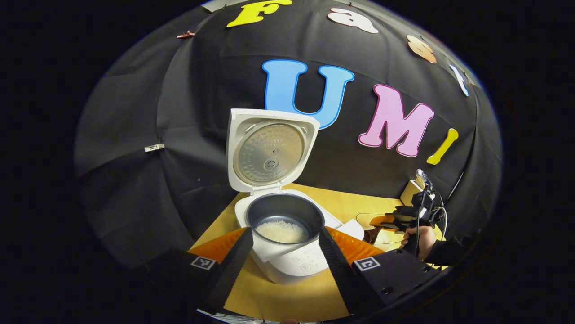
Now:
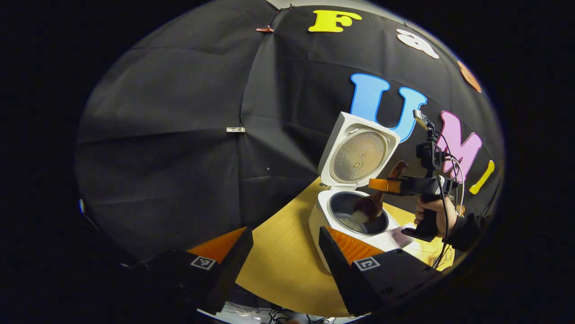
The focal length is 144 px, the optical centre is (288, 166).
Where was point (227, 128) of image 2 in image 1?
[145, 148]
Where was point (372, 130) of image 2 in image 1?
[276, 121]
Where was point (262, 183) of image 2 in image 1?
[198, 196]
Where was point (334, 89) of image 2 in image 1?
[247, 82]
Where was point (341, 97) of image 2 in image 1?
[254, 89]
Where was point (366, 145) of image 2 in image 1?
[274, 139]
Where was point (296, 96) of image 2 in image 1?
[208, 98]
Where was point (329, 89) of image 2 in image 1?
[240, 83]
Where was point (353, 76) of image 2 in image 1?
[265, 64]
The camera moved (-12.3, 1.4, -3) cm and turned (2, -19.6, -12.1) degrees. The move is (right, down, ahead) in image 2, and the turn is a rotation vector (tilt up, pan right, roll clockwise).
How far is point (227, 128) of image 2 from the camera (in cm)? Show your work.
Same point in image 1: (145, 148)
Lens distortion: too large to triangulate
Depth by eye ≈ 57.0 cm
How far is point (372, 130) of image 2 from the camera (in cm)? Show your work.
Same point in image 1: (276, 121)
Lens distortion: too large to triangulate
Depth by eye ≈ 31.7 cm
